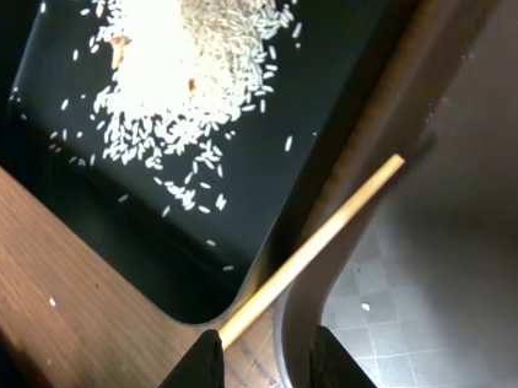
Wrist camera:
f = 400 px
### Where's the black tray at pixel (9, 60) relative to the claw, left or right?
Left!

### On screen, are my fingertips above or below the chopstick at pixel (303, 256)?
In the 2D image, the fingertips are below the chopstick at pixel (303, 256).

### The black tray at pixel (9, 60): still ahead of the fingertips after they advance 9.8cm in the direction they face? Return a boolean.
true

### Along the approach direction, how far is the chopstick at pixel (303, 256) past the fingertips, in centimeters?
6cm in the pointing direction.

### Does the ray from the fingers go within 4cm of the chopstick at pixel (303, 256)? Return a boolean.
true

